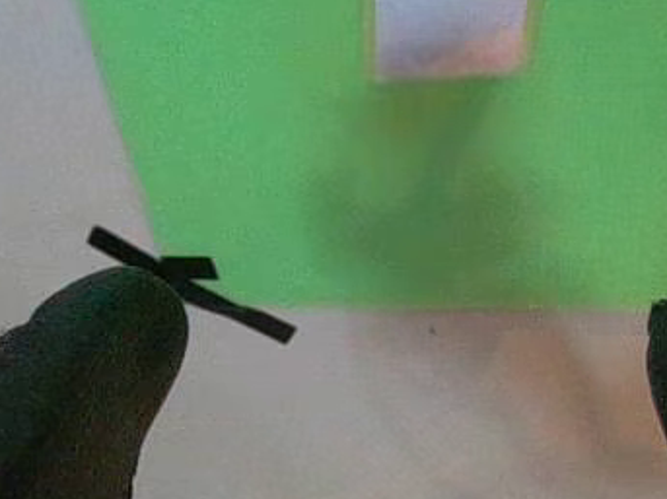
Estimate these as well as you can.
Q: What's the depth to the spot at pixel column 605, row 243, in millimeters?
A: 384 mm.
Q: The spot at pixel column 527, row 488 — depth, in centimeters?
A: 50.9 cm.
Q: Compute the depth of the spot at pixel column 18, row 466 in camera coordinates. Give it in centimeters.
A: 6.4 cm.
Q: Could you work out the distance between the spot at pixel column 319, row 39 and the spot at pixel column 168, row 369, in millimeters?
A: 265 mm.
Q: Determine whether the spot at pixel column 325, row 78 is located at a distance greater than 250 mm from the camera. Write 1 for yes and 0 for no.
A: 1
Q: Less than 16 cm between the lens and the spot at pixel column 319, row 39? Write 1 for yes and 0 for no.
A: 0
